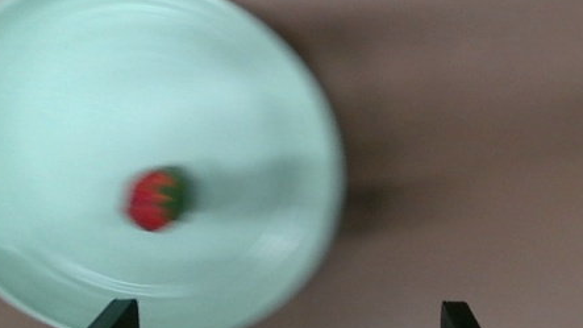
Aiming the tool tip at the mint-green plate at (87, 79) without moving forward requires 11 centimeters left and 7 centimeters up.
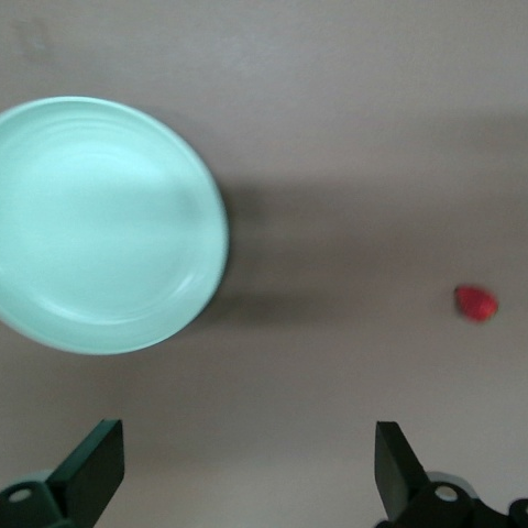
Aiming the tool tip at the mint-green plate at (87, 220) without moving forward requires 14 centimeters left and 8 centimeters up.
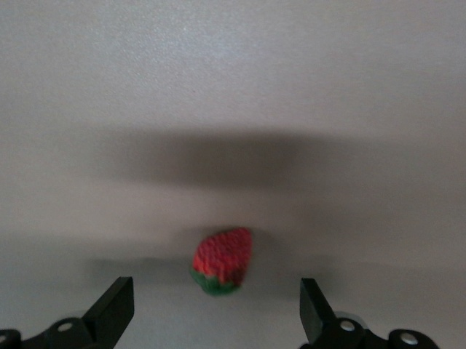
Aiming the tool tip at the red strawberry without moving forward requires 0 centimeters right and 2 centimeters up.
